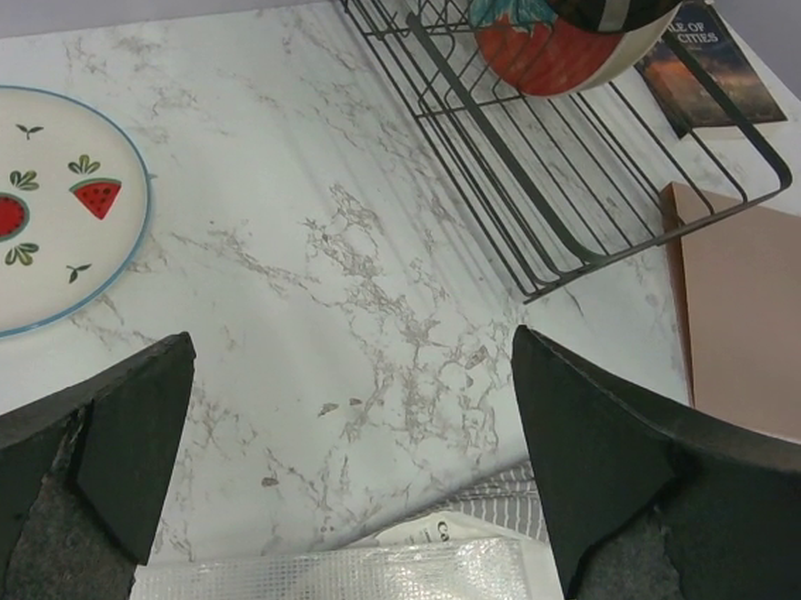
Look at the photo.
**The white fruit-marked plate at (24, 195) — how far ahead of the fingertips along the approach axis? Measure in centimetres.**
21.8 centimetres

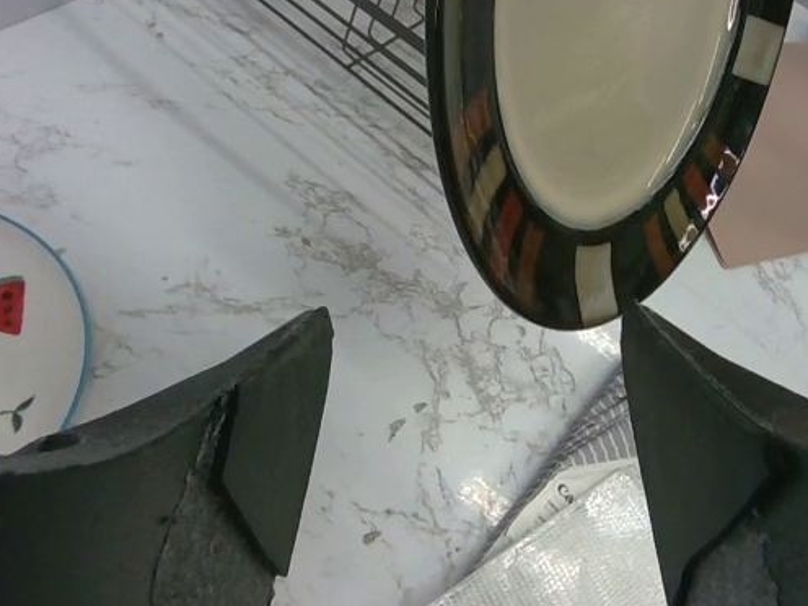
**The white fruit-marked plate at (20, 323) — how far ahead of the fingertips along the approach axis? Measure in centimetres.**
10.7 centimetres

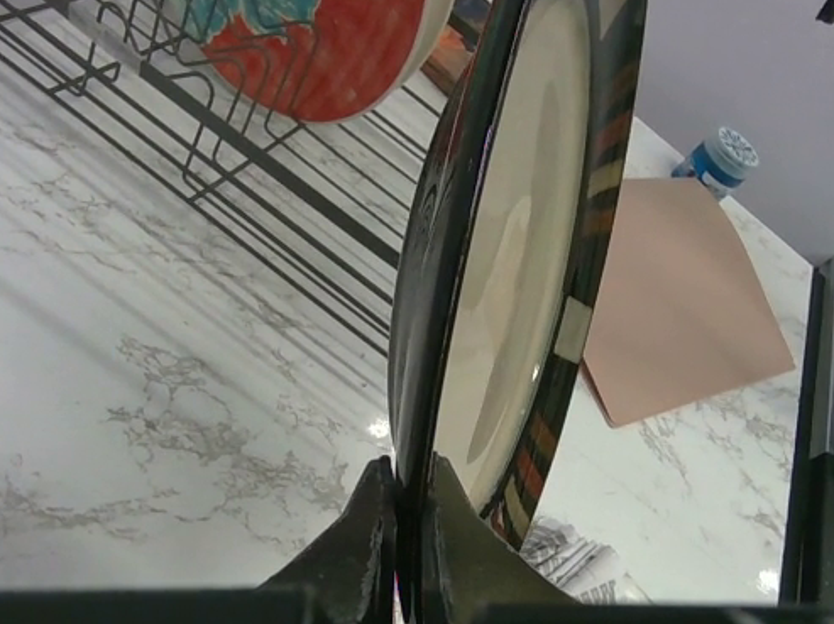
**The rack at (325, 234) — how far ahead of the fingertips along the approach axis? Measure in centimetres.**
31.7 centimetres

